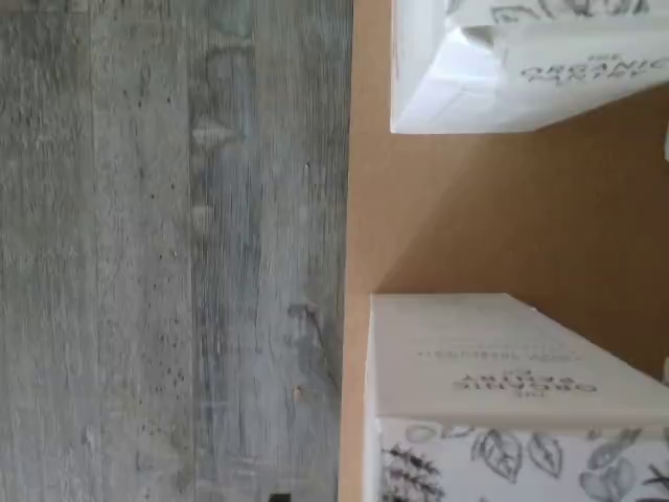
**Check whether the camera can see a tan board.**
yes

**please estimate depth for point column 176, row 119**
about 36.6 centimetres

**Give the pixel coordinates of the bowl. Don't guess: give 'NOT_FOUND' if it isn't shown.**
NOT_FOUND

